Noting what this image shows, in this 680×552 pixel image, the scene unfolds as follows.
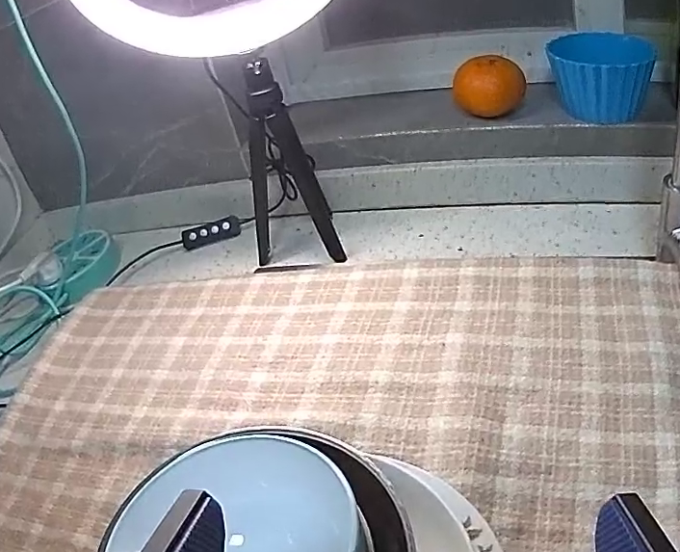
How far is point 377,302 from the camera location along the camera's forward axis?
0.472 meters

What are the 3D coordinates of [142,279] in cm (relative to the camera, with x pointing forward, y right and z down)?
(65.6, -22.7, 0.1)

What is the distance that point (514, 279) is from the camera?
45.0 cm

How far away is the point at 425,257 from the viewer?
553 millimetres

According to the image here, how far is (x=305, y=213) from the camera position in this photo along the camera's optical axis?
66.6cm

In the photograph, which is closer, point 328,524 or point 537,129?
point 328,524

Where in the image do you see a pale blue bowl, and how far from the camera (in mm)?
[261, 528], 207 mm

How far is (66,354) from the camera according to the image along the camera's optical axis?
0.527 m

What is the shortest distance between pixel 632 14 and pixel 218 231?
516 millimetres

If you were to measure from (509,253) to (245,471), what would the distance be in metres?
0.369

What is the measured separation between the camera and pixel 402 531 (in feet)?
0.691

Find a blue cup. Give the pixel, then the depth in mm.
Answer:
(600, 77), 476 mm

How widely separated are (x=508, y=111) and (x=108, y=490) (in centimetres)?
49.6

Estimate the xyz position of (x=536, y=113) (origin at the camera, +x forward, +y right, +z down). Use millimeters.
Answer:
(557, 191, -166)

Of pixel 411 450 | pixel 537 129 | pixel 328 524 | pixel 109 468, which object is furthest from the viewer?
pixel 537 129

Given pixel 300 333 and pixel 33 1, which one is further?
pixel 33 1

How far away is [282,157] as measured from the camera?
0.535 m

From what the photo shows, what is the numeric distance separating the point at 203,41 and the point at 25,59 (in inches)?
13.11

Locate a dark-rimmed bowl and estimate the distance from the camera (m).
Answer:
(386,538), 0.209 m

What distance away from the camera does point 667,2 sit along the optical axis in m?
0.519
